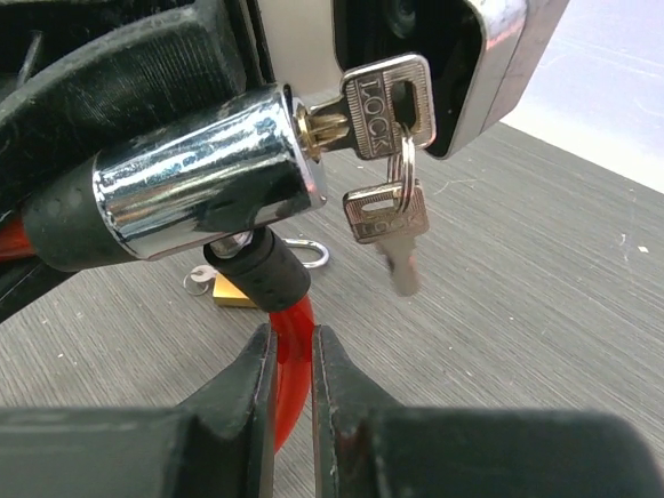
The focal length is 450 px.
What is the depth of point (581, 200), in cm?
43.0
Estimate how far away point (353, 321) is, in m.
0.318
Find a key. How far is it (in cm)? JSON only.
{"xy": [359, 120], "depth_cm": 8.2}
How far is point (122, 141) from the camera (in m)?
0.088
